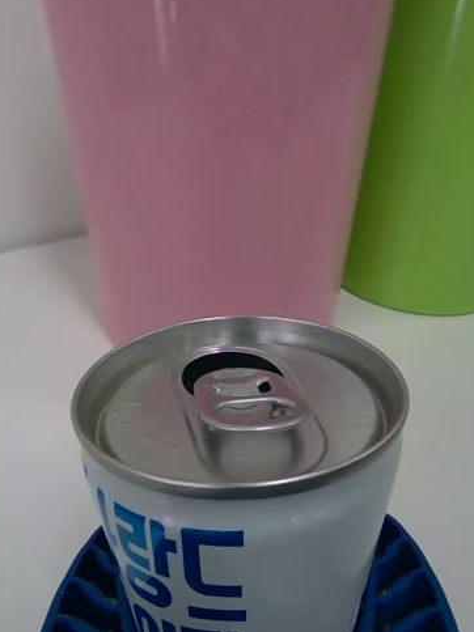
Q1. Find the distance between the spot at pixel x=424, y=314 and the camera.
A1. roughly 13.8 in

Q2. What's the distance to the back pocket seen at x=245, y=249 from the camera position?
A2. not in the image

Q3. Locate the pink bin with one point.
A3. x=216, y=111

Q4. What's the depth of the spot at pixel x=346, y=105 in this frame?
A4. roughly 8.9 in

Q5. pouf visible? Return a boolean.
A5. false

